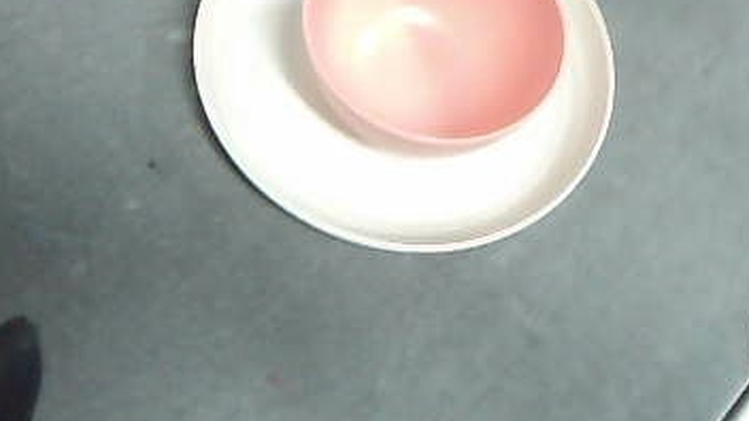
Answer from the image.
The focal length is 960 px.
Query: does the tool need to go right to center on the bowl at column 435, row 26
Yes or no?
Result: Yes.
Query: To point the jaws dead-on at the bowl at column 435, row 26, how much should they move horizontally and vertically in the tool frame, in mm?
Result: right 16, down 63
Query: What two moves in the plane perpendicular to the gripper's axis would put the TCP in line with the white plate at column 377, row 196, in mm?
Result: left 12, down 121
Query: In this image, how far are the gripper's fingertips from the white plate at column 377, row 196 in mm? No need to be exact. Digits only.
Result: 317
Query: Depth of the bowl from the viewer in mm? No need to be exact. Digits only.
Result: 494
